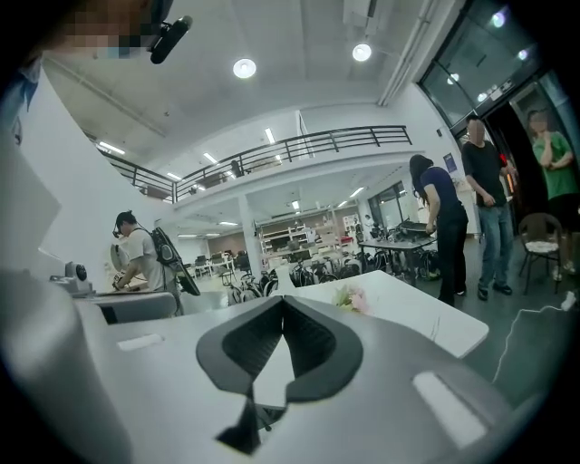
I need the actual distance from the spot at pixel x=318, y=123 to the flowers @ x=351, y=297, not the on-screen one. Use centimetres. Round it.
448
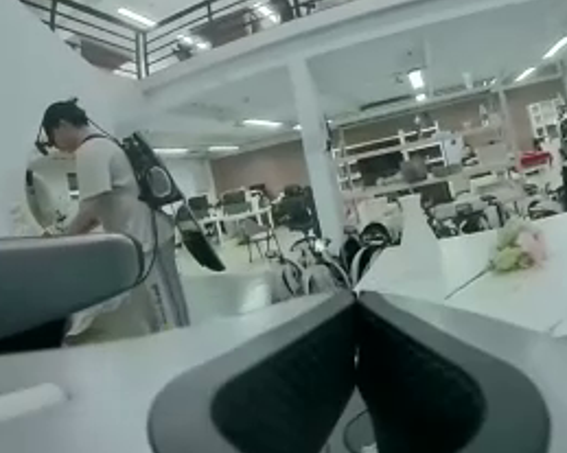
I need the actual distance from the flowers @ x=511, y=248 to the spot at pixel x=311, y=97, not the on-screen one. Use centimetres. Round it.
306
